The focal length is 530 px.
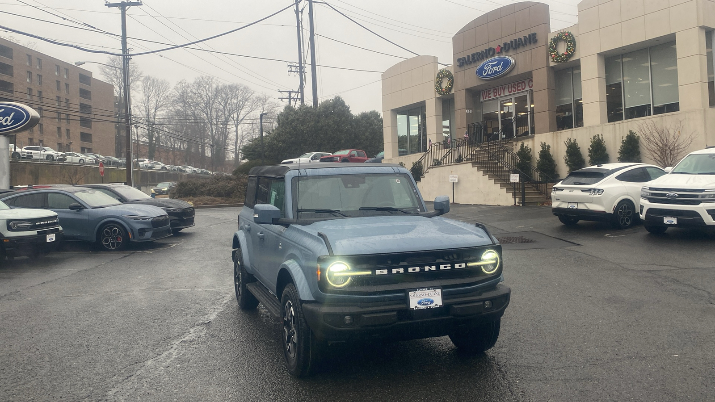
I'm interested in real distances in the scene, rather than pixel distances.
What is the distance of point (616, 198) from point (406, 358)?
990cm

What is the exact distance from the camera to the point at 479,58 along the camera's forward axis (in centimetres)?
2795

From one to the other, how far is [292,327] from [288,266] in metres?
0.52

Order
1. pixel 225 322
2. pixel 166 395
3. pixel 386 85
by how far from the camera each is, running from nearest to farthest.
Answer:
1. pixel 166 395
2. pixel 225 322
3. pixel 386 85

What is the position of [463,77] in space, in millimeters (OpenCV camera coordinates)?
(5838, -6850, 29172)

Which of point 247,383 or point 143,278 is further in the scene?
point 143,278

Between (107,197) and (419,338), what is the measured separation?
12630 millimetres

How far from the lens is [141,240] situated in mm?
13023

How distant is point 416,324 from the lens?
3.98 meters

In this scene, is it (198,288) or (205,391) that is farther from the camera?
(198,288)

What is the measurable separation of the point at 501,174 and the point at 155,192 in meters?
27.3

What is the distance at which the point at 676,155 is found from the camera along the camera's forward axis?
19000 millimetres

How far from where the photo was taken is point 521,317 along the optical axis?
6.17 meters

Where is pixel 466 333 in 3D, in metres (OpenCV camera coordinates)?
(1.00, 1.21, 4.82)

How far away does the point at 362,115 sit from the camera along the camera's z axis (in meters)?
51.5

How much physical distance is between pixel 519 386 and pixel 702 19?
20.3m

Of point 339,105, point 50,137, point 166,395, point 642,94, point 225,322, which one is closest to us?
point 166,395

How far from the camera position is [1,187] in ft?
61.8

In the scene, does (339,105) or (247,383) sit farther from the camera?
(339,105)

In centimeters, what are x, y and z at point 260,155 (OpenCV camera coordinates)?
(-938, -440, 5122)

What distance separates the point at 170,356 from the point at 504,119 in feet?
86.3

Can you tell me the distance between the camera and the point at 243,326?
6.16 m

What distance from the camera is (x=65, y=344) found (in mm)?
5566
